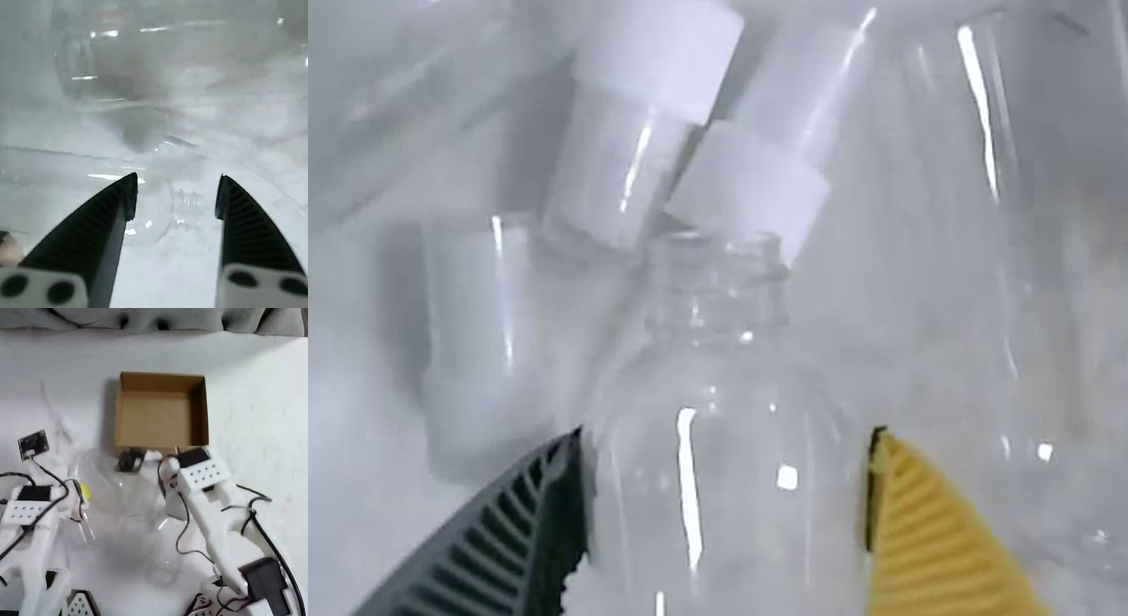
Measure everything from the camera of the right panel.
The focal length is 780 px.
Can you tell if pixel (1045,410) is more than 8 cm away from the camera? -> yes
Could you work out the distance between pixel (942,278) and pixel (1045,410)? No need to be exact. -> around 4 cm
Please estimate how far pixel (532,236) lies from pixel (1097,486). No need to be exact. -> around 13 cm
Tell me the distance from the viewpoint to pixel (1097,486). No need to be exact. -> around 17 cm
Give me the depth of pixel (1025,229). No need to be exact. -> around 16 cm
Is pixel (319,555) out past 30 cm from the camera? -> no
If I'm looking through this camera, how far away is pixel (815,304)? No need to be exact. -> around 16 cm
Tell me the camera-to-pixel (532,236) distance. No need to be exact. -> around 14 cm
